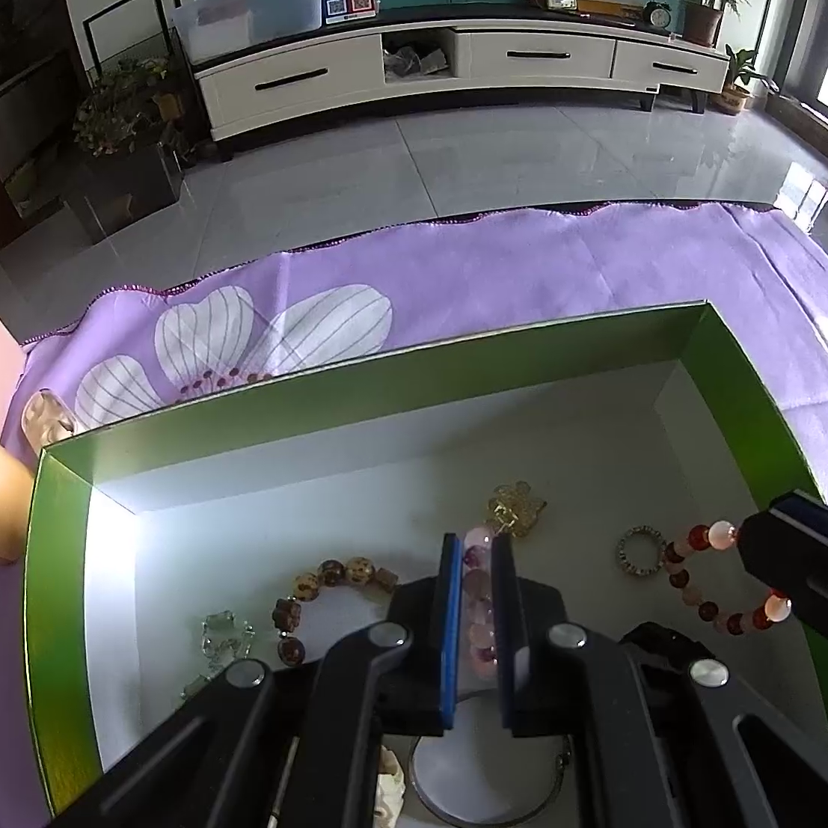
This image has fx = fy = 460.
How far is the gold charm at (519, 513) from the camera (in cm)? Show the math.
Actual size ≈ 2.1 cm
Edges: (491, 495), (535, 523)
Size in pixels = sqrt((535 - 491)^2 + (523 - 495)^2) = 52 px
Distance = focal length * actual size / size in pixels = 460 * 2.1 / 52 = 18.6 cm
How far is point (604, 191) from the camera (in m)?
1.103
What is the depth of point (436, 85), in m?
1.226
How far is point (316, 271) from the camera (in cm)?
26.8
